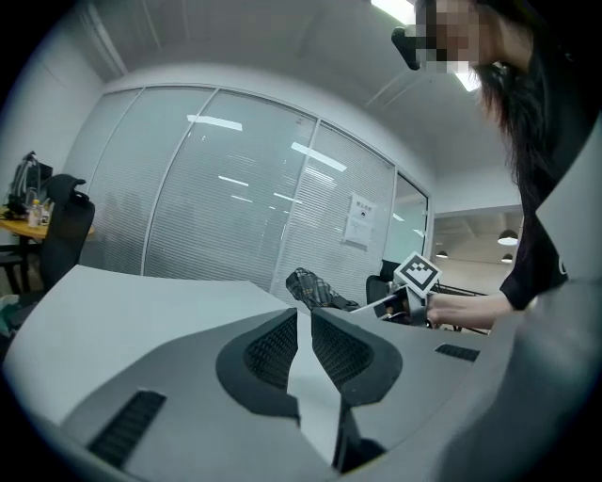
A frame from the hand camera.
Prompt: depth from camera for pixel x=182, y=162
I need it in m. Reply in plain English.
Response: That's 0.820 m.

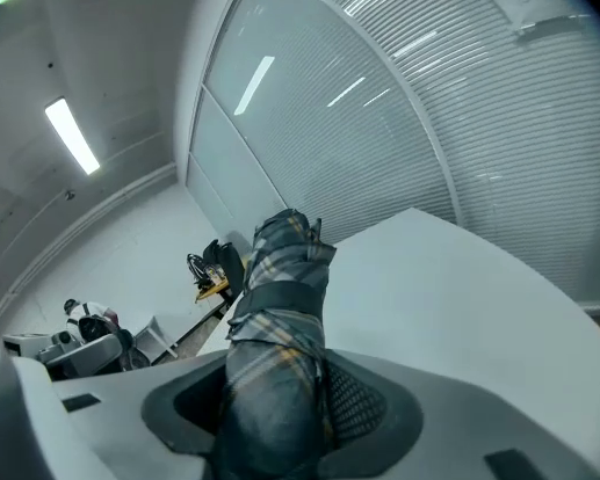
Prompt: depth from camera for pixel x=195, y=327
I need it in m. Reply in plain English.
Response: That's 2.449 m.

